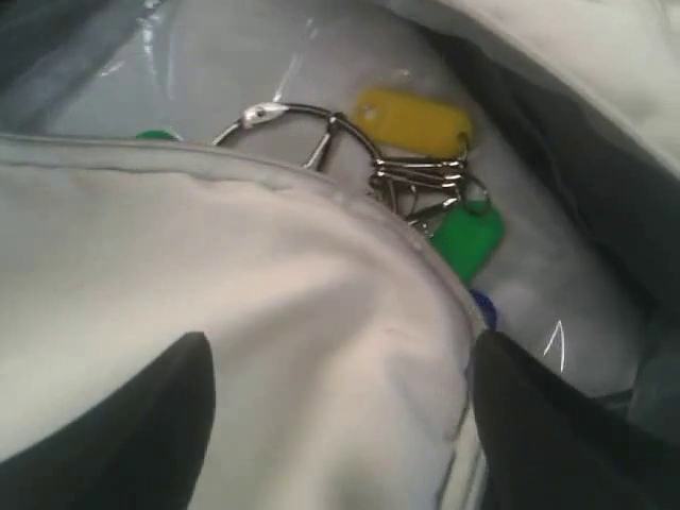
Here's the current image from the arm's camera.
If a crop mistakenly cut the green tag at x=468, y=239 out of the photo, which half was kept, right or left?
Left.
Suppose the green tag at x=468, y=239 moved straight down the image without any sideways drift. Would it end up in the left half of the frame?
No.
